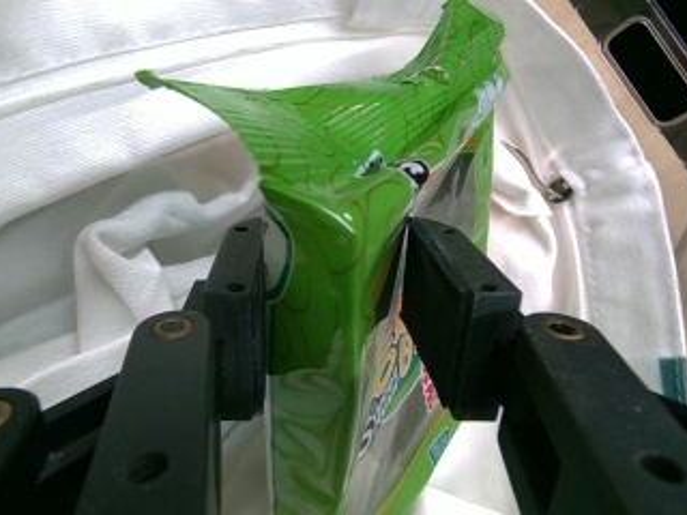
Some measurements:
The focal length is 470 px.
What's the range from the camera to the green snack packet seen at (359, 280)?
8.2 centimetres
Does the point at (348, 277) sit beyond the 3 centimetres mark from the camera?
Yes
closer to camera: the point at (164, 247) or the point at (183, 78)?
The point at (183, 78)
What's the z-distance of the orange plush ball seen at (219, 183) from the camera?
Not in this picture
